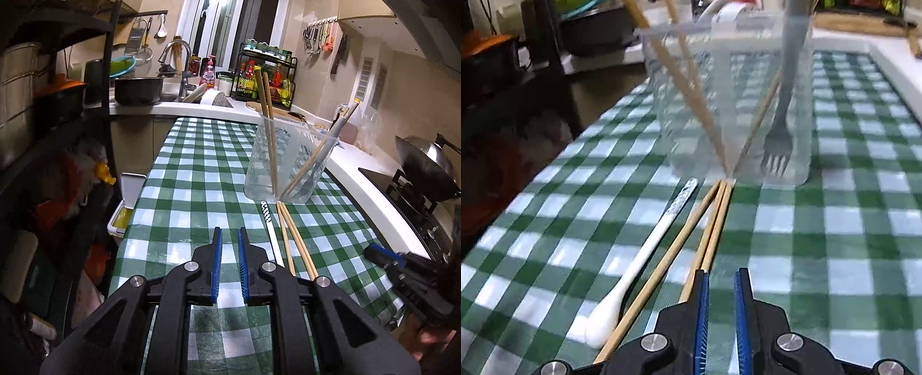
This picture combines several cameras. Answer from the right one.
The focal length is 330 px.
[request] At what distance from the camera does the grey fork @ x=786, y=86 appear (centimeters)? Just the number.
[reply] 24.5
[request] As seen in the photo, which lies farther from the camera: the point at x=489, y=212 or the point at x=528, y=220?
[reply] point at x=489, y=212
[request] Tell me which of the point at x=736, y=233 and the point at x=528, y=339 sits nearer to the lens.
[reply] point at x=528, y=339
[request] what depth is the point at x=903, y=34 at
(in centimeters) Just the number.
[reply] 59.4
